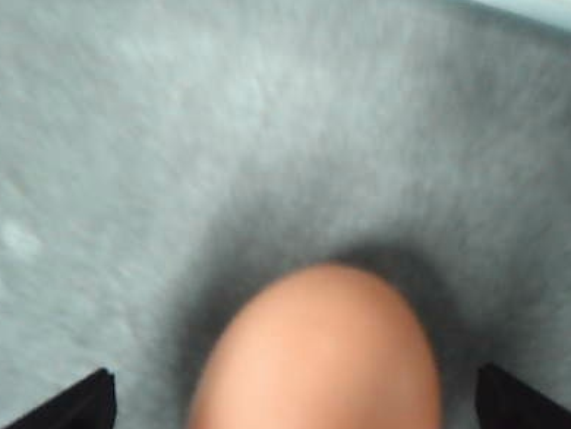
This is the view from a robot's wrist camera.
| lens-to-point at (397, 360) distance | 11.0 cm |
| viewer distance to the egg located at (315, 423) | 10.5 cm |
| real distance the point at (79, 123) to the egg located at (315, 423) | 9.4 cm |
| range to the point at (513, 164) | 14.6 cm |
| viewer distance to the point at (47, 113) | 16.1 cm |
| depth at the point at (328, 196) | 14.9 cm |
